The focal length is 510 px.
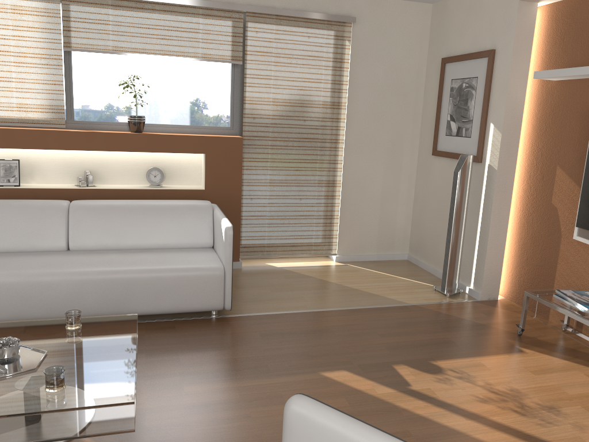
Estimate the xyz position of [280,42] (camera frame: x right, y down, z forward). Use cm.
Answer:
(-12, -158, 450)

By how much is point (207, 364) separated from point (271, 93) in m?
2.59

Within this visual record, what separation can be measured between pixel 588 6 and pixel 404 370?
272 centimetres

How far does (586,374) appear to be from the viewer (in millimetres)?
3000

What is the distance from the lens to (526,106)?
4014mm

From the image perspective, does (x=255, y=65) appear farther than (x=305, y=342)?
Yes

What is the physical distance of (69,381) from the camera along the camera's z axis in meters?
2.07

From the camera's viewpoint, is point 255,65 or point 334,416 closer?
point 334,416

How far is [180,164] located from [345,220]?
168 centimetres

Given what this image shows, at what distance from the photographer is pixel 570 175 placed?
11.8 ft

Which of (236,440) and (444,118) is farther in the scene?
(444,118)

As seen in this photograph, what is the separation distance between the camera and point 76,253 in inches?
143

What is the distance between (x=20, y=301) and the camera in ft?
10.3

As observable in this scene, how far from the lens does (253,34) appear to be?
443cm

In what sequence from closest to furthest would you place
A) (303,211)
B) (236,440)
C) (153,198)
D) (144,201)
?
1. (236,440)
2. (144,201)
3. (153,198)
4. (303,211)

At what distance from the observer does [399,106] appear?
4.96 metres

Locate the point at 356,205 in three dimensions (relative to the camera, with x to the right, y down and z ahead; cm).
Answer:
(61, -15, 505)

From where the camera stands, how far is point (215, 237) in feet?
12.8

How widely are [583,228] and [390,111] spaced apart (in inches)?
84.9

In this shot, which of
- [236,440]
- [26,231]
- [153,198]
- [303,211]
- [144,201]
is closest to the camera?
[236,440]

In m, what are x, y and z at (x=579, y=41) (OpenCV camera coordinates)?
(1.96, -1.23, 3.51)

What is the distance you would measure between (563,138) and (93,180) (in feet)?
12.4

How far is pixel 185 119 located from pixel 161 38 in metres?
0.74
